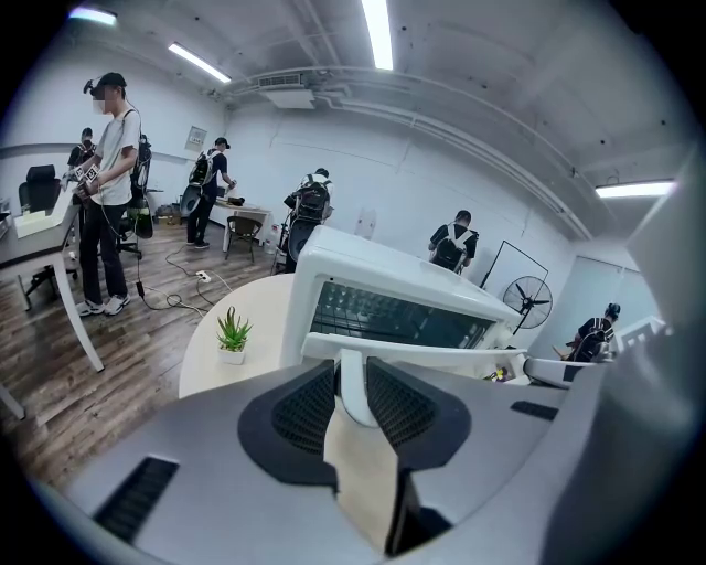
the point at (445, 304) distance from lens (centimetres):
18.9
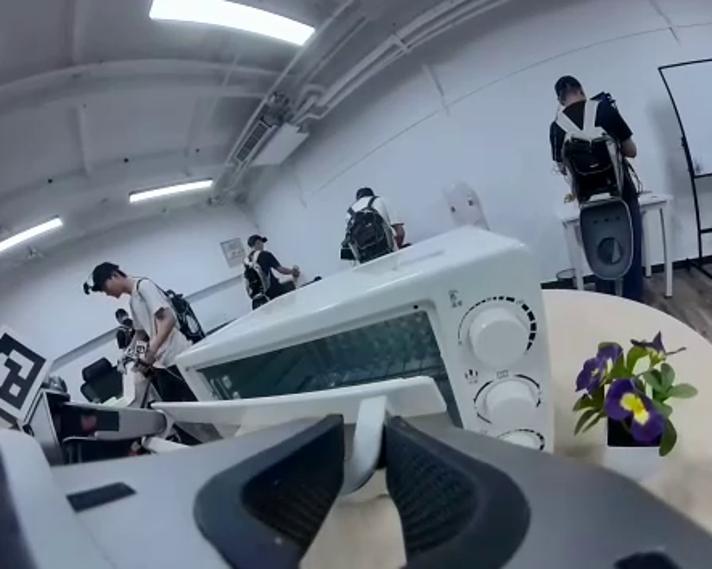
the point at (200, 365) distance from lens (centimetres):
27.7
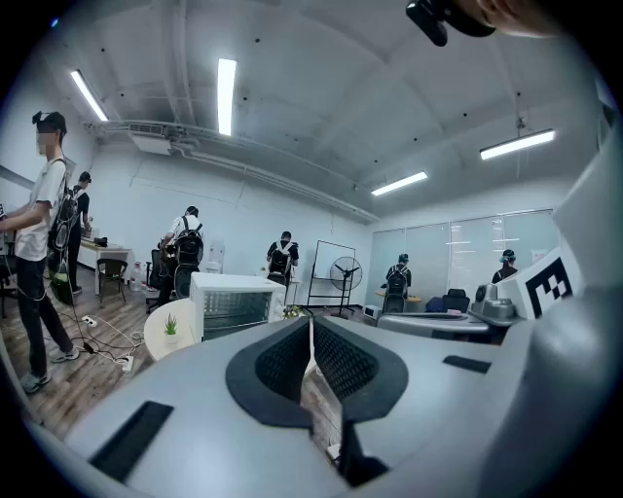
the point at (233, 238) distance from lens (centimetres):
286.0
